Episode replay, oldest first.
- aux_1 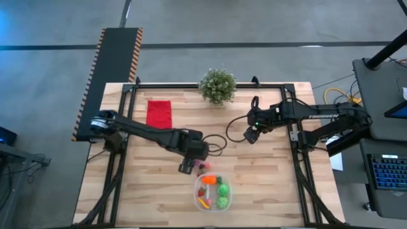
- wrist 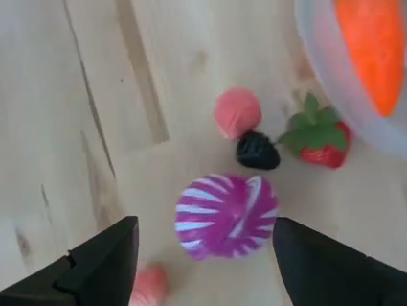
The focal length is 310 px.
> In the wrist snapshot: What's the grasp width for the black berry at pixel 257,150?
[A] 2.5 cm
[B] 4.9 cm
A
